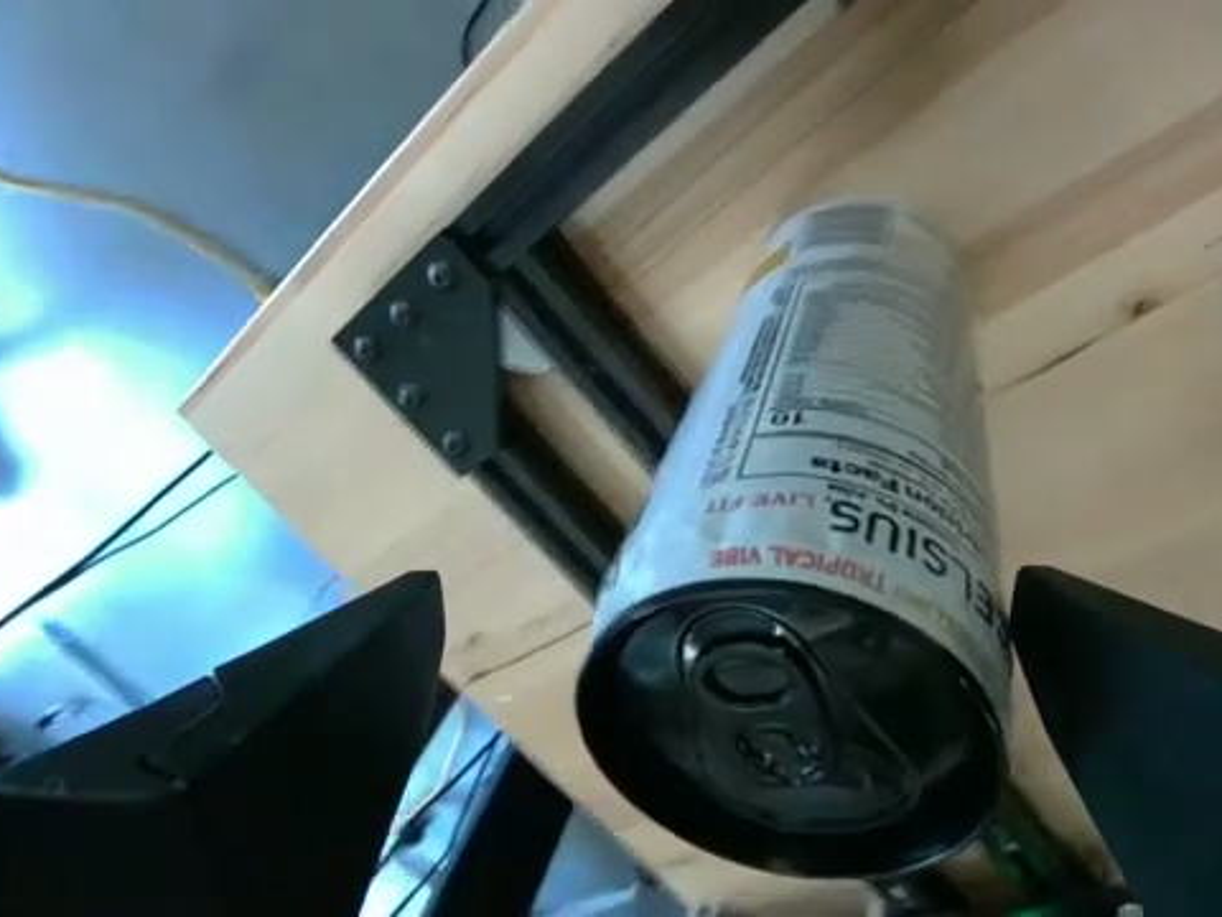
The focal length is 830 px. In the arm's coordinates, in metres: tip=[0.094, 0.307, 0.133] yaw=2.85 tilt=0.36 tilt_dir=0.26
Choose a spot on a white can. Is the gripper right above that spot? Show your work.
White can: at (793, 699)
Where the gripper would land: (736, 610)
Offset right in the picture ≈ 0.010 m
Offset up in the picture ≈ 0.000 m
Picture right, in the arm's axes = (cos(yaw), sin(yaw)) = (cos(2.85), sin(2.85)) = (-0.958, 0.287)
Picture up, in the arm's axes = (-sin(yaw), cos(yaw)) = (-0.287, -0.958)
Move = offset right × picture right + offset up × picture up = 0.010 × (-0.958, 0.287) + 0.000 × (-0.287, -0.958) = (-0.010, 0.003) m
Target = tip + move = (0.094, 0.307) + (-0.010, 0.003) = (0.084, 0.310) m
Distance to move = √((-0.010)² + 0.003²) = 0.010 m
Lined up (within 0.02 m)? 0.010 < 0.02, so yes
